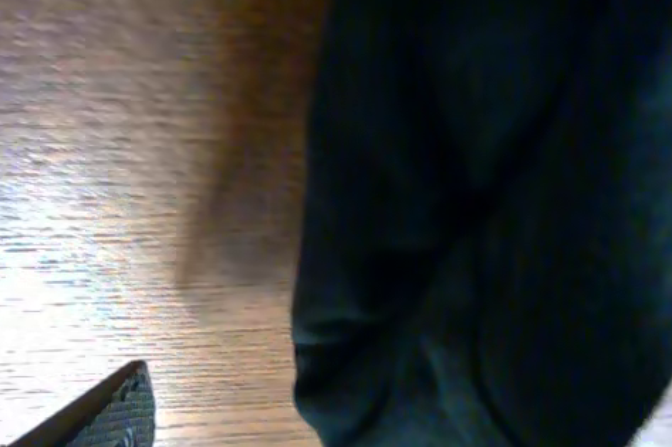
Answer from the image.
The planar move that aligns the end effector with the dark cloth at <449, 142> is 2.0 cm right and 5.3 cm up.
